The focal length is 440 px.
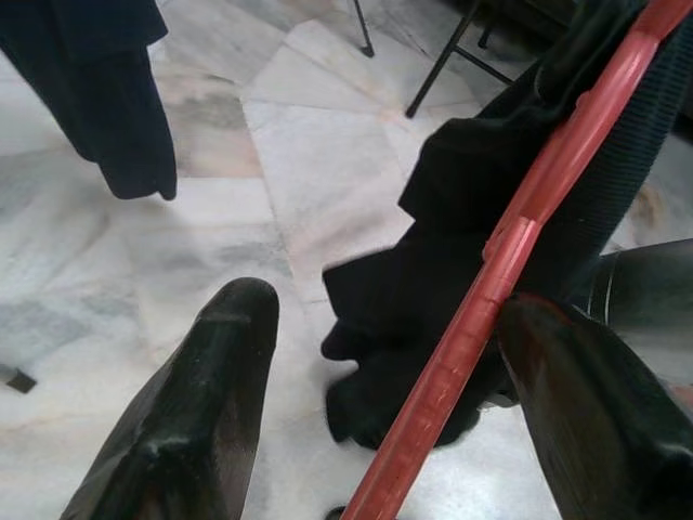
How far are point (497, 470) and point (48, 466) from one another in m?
0.73

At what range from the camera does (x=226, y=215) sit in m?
0.90

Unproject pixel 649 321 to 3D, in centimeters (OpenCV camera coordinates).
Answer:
(17.5, 3.5, 25.8)

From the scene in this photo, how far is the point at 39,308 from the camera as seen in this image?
76.3 cm

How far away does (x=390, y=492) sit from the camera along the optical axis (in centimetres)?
9.9

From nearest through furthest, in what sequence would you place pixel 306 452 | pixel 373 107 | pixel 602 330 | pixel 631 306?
1. pixel 602 330
2. pixel 631 306
3. pixel 306 452
4. pixel 373 107

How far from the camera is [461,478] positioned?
768 mm

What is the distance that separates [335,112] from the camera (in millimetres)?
1073

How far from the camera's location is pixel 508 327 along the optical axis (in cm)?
9.3

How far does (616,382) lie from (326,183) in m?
0.94

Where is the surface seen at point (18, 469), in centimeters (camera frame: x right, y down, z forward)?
(-49.2, 30.8, 65.8)

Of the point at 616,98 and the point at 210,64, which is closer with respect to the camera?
the point at 616,98

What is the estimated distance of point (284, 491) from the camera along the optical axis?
0.70 metres

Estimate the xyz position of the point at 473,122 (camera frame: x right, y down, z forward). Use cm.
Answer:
(4.9, -5.5, 17.5)

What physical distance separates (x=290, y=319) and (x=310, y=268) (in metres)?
0.11

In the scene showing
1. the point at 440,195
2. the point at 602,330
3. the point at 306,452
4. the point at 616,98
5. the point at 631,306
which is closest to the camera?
the point at 602,330

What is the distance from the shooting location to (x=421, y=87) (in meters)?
1.13

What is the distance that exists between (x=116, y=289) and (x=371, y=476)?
81.7 centimetres

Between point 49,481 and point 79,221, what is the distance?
0.45 metres

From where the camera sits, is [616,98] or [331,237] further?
[331,237]

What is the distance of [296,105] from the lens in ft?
3.48
